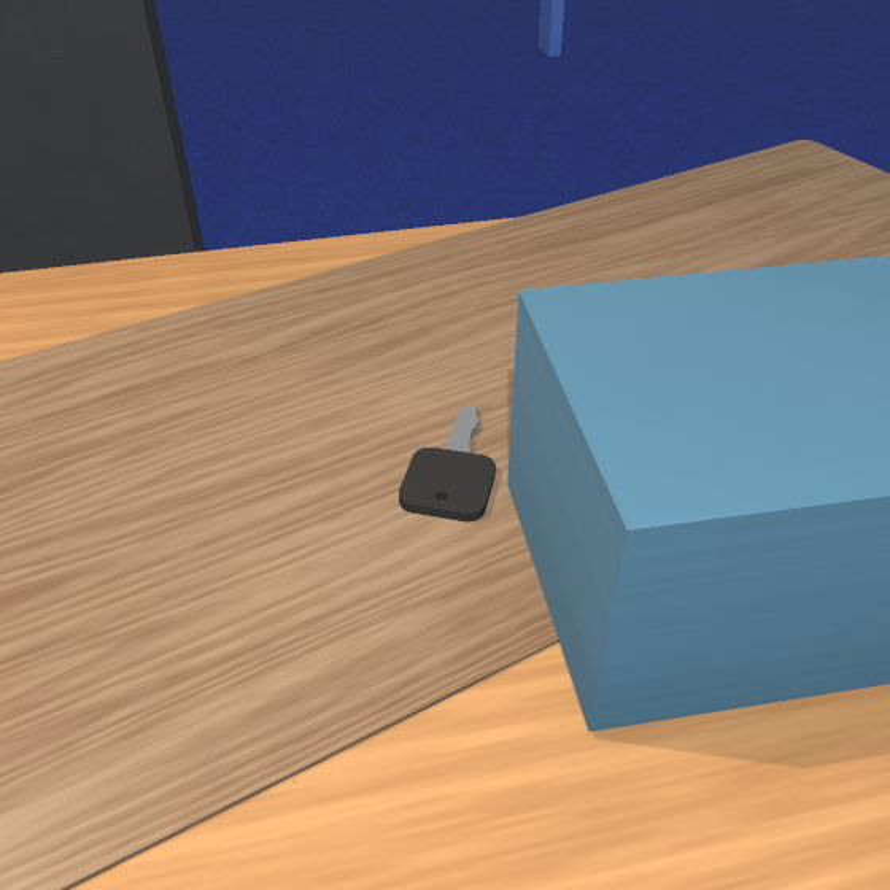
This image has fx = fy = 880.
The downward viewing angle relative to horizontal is 41 degrees.
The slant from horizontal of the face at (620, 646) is 90 degrees.
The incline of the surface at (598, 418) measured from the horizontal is 0 degrees.
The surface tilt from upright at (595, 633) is 0 degrees.
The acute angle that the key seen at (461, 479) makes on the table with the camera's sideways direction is 77 degrees.
